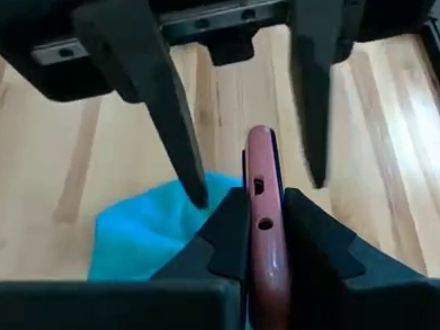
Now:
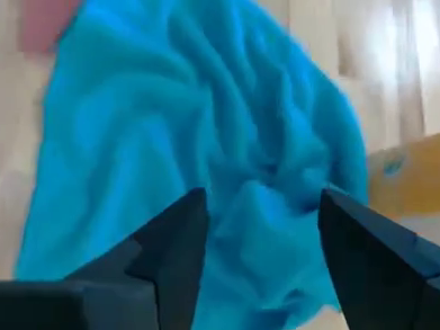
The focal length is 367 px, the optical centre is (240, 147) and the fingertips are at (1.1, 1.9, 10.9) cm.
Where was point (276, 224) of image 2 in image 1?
out of view
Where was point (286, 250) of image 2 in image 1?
out of view
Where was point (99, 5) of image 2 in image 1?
[116, 216]
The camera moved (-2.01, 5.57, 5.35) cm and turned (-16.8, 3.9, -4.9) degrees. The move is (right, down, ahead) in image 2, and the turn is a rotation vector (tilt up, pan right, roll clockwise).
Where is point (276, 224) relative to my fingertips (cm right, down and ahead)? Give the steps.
Match in image 1: out of view, so can't triangulate
Depth ≈ 21.1 cm
Right of the camera = (x − centre x) × depth ÷ focal length = (276 − 240) × 21.1 ÷ 367 = 2.1 cm
Down from the camera = (y − centre y) × depth ÷ focal length = (224 − 147) × 21.1 ÷ 367 = 4.4 cm
Offset = (right, down, depth) − fingertips = (2.1, 4.4, 21.1) − (1.1, 1.9, 10.9) = (1.0, 2.5, 10.2) cm
Between the fingers? no
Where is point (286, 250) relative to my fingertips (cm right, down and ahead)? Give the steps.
Match in image 1: out of view, so can't triangulate
Depth ≈ 20.7 cm
Right of the camera = (x − centre x) × depth ÷ focal length = (286 − 240) × 20.7 ÷ 367 = 2.6 cm
Down from the camera = (y − centre y) × depth ÷ focal length = (250 − 147) × 20.7 ÷ 367 = 5.8 cm
Offset = (right, down, depth) − fingertips = (2.6, 5.8, 20.7) − (1.1, 1.9, 10.9) = (1.5, 3.9, 9.8) cm
Between the fingers? no
